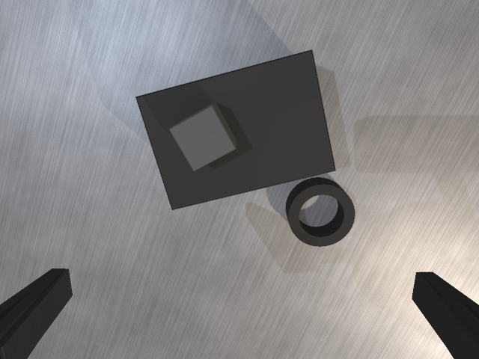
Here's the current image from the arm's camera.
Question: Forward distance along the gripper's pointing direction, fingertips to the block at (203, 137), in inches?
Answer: 3.0 inches.

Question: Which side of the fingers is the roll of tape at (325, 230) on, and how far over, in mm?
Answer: 62 millimetres to the right.

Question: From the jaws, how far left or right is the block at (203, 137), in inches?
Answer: 0.7 inches to the left.

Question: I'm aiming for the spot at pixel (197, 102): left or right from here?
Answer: Left.

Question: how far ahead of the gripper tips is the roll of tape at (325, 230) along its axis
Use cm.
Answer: 15.4 centimetres.

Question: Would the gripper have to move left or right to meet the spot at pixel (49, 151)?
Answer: Left.

